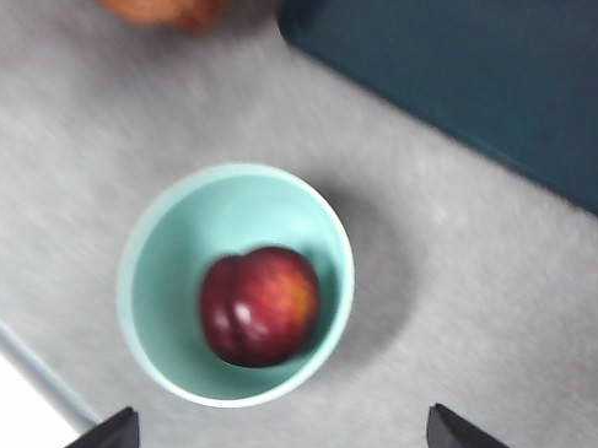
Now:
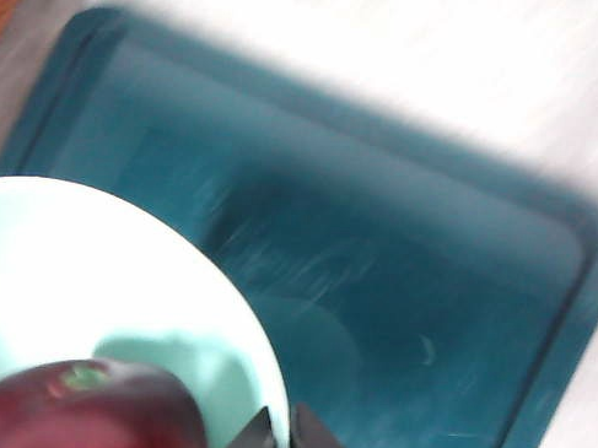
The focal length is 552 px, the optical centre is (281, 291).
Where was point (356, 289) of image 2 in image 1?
out of view
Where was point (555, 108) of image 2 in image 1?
out of view
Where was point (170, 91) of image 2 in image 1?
out of view
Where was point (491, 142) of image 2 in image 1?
out of view
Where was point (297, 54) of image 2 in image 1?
out of view
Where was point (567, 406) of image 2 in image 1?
out of view
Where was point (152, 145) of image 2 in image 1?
out of view
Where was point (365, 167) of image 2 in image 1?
out of view
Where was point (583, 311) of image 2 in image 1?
out of view
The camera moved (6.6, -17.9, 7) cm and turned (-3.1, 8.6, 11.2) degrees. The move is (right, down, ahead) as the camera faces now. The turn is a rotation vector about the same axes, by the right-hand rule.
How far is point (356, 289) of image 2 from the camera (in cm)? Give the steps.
Same point in image 1: out of view, so can't triangulate
Depth by eye ≈ 23.4 cm
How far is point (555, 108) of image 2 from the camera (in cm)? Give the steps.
Same point in image 1: out of view, so can't triangulate
Depth by eye ≈ 23.0 cm
